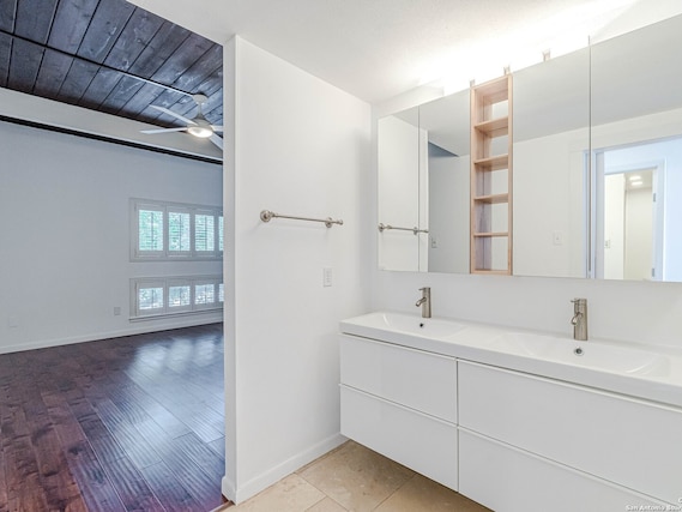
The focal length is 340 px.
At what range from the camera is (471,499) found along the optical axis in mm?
1553

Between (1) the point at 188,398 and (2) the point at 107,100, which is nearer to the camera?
(1) the point at 188,398

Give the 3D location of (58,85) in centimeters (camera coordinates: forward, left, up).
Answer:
(361, 293, 177)

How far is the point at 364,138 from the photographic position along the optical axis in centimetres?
247

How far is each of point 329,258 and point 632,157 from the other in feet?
5.23

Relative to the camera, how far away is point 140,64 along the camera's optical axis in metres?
2.98

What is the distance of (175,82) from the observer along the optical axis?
10.8 ft

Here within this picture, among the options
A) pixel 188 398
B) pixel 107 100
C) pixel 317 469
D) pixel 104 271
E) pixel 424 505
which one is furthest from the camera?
pixel 104 271

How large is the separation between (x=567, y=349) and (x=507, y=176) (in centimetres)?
88

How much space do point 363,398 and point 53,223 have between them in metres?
4.96

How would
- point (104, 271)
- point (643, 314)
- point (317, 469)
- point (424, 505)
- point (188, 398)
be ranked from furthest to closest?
point (104, 271)
point (188, 398)
point (317, 469)
point (424, 505)
point (643, 314)

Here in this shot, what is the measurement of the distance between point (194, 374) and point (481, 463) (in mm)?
2997

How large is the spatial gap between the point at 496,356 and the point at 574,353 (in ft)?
1.31

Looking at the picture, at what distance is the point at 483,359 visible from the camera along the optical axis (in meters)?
1.44

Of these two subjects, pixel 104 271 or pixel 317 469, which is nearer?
pixel 317 469

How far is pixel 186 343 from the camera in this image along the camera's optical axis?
4773 millimetres

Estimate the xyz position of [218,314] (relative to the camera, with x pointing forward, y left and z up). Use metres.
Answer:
(6.32, 2.23, -1.07)

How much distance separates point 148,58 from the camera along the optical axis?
286 cm

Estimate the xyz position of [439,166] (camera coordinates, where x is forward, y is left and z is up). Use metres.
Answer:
(2.08, -0.60, 0.55)

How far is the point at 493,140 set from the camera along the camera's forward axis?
72.3 inches

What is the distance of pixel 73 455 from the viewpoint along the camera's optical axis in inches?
85.2

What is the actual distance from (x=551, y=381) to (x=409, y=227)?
4.06 feet

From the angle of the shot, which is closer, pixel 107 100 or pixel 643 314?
pixel 643 314
